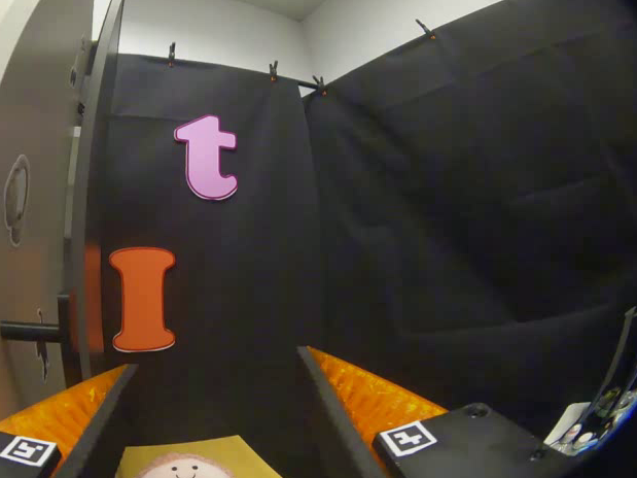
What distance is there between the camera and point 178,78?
0.83 metres

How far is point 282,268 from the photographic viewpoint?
0.96 metres

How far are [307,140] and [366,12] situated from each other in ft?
3.03

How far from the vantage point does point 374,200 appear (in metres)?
0.94

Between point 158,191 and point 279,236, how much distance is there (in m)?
0.37

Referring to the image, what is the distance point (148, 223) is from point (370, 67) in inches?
34.39

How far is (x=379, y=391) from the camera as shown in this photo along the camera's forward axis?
0.12m

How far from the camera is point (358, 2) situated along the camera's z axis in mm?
1264

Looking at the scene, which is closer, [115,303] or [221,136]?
[115,303]

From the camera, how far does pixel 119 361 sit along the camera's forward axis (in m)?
0.69

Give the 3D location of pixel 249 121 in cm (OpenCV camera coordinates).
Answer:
(-19.7, -41.7, 95.1)

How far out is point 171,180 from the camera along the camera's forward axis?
0.79 meters

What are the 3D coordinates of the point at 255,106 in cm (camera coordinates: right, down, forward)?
(-18.0, -48.3, 97.2)

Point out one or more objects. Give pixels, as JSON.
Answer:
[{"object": "dark handle", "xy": [31, 333]}]

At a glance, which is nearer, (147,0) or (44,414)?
(44,414)

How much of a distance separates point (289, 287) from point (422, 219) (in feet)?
1.43

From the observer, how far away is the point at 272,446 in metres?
0.93
